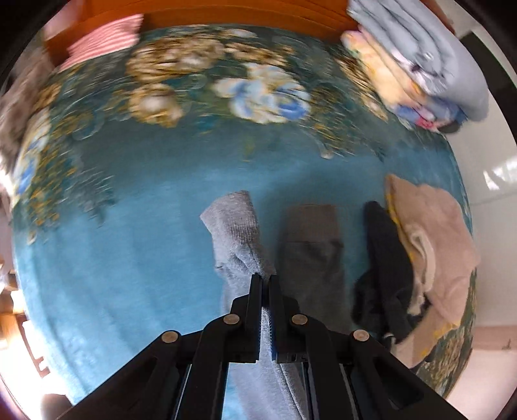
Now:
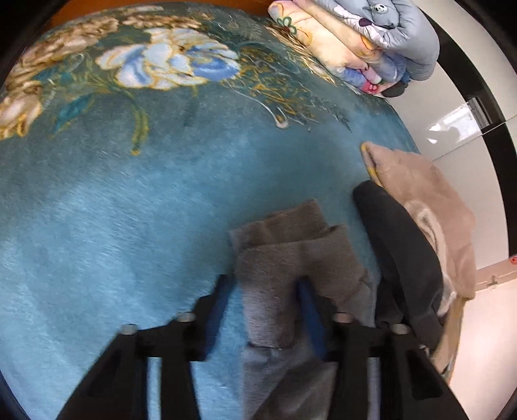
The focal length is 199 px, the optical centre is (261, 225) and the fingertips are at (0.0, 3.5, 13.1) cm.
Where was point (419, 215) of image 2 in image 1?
[413, 235]
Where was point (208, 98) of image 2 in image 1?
[285, 133]
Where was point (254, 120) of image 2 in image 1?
[309, 151]
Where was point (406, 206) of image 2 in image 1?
[407, 227]
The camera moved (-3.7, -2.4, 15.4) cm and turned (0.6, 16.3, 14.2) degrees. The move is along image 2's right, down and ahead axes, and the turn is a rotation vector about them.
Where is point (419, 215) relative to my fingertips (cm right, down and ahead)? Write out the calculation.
Same point in image 1: (413, 235)
Lens distortion: large, but it has little effect on this depth
Without the rotation = (413, 235) rotated by (-0.6, -16.3, -14.2) degrees = (337, 210)
Parallax in x = 337 − 419 = -82 px
Pixels from centre = 337 − 261 = 76 px
Depth = (focal length × move right − pixels from centre × move ahead) / parallax = (199 × (-3.7) − 76 × 15.4) / (-82) = (-736.3 − 1170.4) / (-82) = -1906.7 / (-82) = 23.3 cm
Right of the camera ≈ 24.2 cm
Down from the camera ≈ -1.5 cm
From the fingertips = (right, down, depth) − fingertips = (24.2, -1.5, 23.3) − (0.0, 3.5, 13.1) = (24.2, -5.0, 10.2) cm
Would closing now pinch that exact spot? no
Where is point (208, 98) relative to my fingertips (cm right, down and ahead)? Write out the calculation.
Same point in image 1: (285, 133)
Lens distortion: too large to triangulate
Estimated depth ≈ 16.7 cm
Right of the camera ≈ -5.4 cm
Down from the camera ≈ -12.9 cm
From the fingertips = (right, down, depth) − fingertips = (-5.4, -12.9, 16.7) − (0.0, 3.5, 13.1) = (-5.4, -16.4, 3.6) cm
Would closing now pinch that exact spot? no
